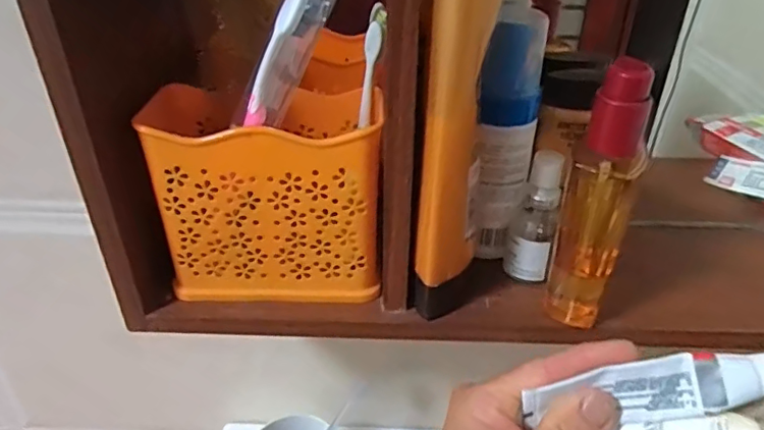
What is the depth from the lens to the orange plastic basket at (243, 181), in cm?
35.7
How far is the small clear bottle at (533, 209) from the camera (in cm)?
36.7
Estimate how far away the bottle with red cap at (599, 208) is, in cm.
31.6
